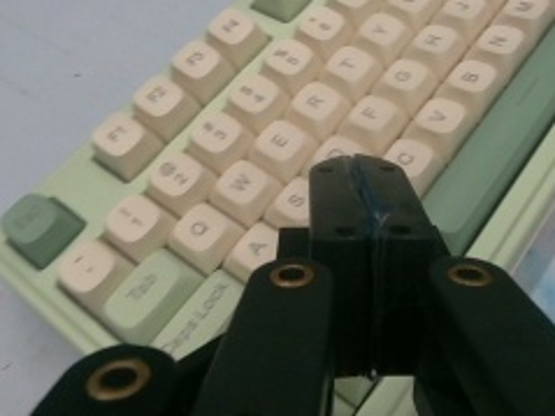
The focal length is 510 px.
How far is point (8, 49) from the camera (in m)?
0.266
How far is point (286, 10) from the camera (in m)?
0.190
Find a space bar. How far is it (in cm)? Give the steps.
Position in the image: (467, 191)
Opposite edges: (502, 95), (547, 127)
Apparent span = √((547 − 502)² + (127 − 95)²) = 55 px
Real span ≈ 1.7 cm
Depth = focal length × real span / apparent span = 510 × 1.7 / 55 = 15.8 cm
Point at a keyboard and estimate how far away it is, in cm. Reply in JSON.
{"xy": [447, 63], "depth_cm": 16.9}
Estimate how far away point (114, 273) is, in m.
0.144
